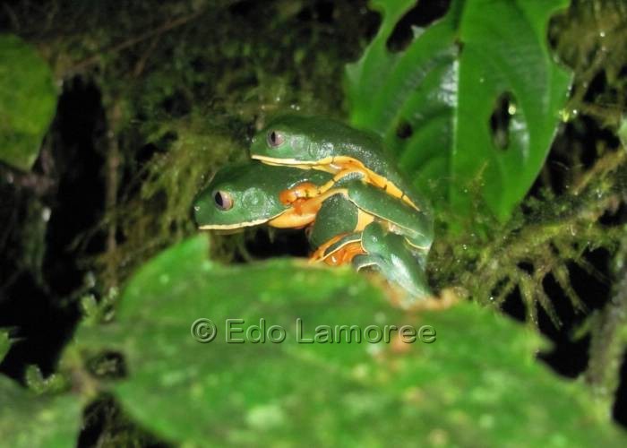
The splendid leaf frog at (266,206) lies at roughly 37.3 cm from the camera.
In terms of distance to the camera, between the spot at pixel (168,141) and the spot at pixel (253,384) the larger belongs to the spot at pixel (168,141).
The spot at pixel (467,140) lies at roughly 47.4 cm from the camera.
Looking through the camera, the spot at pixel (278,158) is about 37.1 cm away.
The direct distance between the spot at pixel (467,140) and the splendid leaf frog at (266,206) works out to 12.6 cm.
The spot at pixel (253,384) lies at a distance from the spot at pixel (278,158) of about 14.4 cm.
